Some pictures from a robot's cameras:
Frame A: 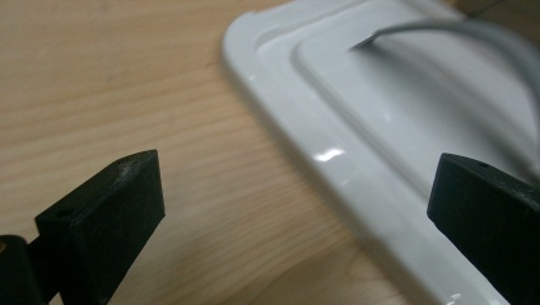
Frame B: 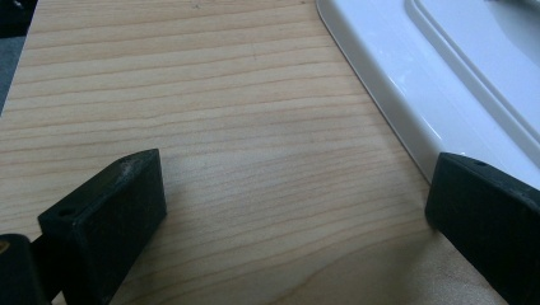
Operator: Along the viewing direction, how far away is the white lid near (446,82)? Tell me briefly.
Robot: 0.113 meters from the camera.
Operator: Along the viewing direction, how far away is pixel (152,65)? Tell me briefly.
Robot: Pixel (152,65) sits about 0.126 meters away.
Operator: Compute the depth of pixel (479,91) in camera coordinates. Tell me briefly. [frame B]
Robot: Around 0.111 meters.
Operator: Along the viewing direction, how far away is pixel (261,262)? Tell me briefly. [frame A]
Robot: 0.114 meters from the camera.
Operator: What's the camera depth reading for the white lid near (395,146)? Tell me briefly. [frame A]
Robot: Its depth is about 0.150 meters.
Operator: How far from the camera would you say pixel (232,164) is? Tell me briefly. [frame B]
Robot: Roughly 0.106 meters from the viewpoint.
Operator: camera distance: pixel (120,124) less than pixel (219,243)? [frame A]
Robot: No.
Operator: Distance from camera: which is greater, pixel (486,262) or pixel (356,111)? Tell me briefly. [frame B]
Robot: It would be pixel (356,111).
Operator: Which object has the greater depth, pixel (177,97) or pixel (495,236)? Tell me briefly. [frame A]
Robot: Pixel (177,97) is further away.
